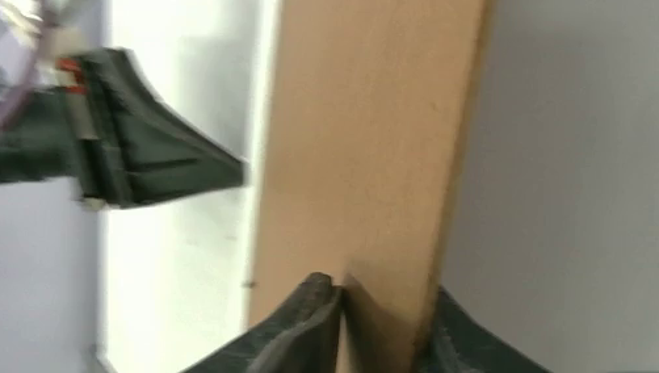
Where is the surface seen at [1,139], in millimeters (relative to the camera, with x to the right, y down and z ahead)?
(-197, -28, 363)

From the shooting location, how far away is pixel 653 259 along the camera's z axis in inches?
8.64

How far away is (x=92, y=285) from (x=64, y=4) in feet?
1.697

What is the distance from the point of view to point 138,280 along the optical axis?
641 mm

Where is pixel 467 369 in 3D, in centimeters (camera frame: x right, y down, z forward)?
(2.0, 2.6, 8.0)

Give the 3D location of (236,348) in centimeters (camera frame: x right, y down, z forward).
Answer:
(-1.5, 2.6, 9.2)

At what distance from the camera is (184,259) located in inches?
21.62

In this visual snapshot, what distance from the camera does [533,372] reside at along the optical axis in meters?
0.079

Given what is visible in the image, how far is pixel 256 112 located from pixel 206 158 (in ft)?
0.227

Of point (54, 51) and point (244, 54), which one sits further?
point (244, 54)

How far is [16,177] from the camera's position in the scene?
1.240ft

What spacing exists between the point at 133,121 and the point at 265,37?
11.6cm

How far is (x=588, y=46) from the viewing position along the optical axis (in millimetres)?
237

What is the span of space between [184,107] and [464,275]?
32.8 cm

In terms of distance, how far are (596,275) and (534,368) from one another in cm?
18.0

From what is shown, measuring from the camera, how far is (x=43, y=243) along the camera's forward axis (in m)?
0.731

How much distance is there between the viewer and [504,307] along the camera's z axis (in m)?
0.276

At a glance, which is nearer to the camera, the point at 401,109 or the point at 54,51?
the point at 401,109

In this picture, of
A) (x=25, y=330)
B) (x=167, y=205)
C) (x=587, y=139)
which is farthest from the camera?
(x=25, y=330)

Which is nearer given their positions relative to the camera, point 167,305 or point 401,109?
point 401,109

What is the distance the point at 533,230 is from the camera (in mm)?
261

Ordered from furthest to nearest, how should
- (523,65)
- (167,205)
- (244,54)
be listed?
(167,205), (244,54), (523,65)

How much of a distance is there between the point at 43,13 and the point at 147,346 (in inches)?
15.81
